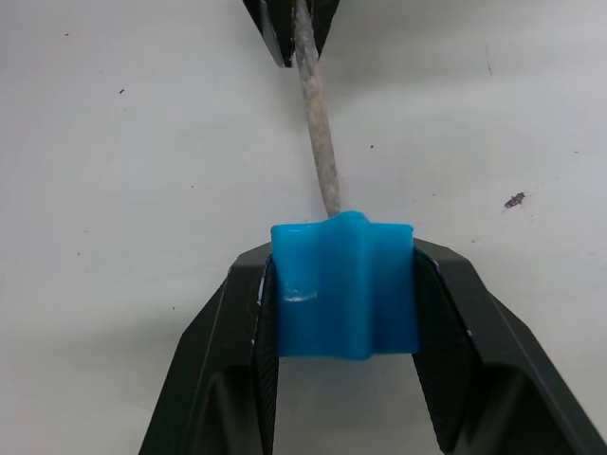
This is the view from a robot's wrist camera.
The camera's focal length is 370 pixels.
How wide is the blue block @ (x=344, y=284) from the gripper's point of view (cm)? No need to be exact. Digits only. 3
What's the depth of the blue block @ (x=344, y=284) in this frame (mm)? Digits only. 77
